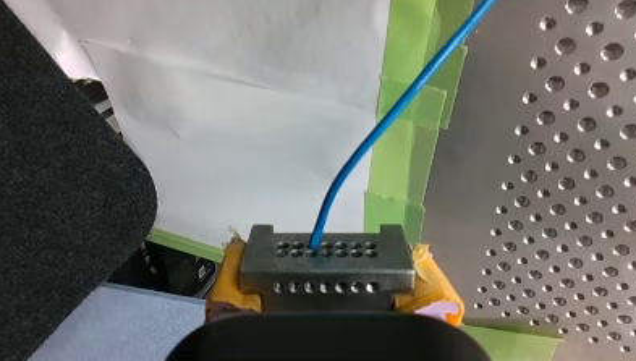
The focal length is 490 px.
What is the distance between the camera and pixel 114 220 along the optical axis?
17.92 inches

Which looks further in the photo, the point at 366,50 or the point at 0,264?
the point at 0,264

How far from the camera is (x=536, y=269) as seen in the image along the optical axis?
32.7 centimetres

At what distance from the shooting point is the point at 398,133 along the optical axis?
0.306 meters

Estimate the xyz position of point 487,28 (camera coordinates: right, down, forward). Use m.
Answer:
(0.085, -0.076, 0.246)

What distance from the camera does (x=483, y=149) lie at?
11.37 inches

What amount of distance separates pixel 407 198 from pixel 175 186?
22.5 cm

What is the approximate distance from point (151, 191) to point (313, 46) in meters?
0.248

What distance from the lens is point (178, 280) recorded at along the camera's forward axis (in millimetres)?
921

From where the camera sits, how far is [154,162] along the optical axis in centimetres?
45.4

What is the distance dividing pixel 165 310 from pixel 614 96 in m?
0.399

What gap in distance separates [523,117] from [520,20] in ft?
0.176

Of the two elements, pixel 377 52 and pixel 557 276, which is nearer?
pixel 377 52

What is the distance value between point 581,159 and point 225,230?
0.982 ft

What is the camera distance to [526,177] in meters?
0.290

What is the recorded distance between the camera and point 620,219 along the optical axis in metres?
0.280

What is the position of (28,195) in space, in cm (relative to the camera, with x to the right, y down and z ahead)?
(-24.2, 1.2, 40.9)

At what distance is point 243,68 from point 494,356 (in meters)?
0.300

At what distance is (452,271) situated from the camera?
1.188 ft

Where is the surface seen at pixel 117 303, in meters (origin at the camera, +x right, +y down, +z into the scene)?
(-0.197, 0.121, 0.476)

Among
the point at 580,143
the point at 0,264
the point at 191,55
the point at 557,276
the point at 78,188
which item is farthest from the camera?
the point at 78,188

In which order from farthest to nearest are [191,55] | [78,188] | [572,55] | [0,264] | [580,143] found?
[78,188] > [0,264] > [191,55] > [580,143] > [572,55]

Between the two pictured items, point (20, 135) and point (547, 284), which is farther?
point (20, 135)
